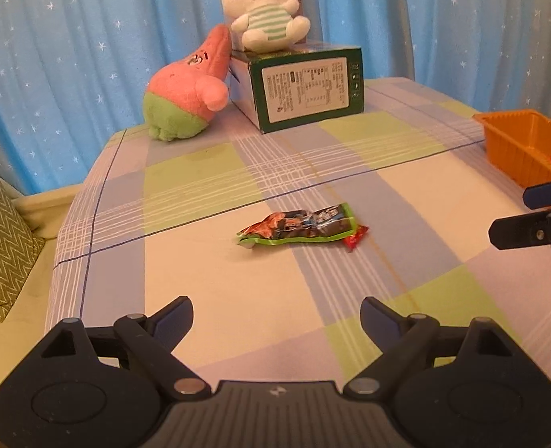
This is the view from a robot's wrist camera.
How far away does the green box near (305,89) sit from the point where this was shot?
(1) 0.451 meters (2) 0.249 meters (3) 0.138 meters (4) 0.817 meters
(1) 0.451 meters
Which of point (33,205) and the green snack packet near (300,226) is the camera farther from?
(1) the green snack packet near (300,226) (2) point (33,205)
(2) point (33,205)
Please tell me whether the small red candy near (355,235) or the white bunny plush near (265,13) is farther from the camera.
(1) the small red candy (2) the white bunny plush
(2) the white bunny plush
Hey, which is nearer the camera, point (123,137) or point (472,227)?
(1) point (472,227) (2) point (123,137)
(1) point (472,227)
